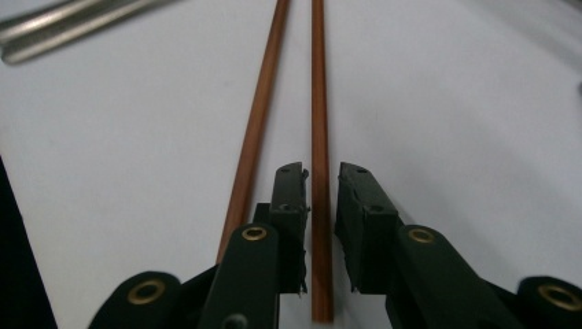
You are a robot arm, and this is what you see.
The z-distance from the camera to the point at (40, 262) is 12 centimetres.
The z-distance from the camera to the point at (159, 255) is 11 centimetres.
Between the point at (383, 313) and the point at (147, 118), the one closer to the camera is the point at (383, 313).
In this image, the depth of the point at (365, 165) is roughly 12 centimetres.
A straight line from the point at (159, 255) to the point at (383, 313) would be 8 centimetres long.
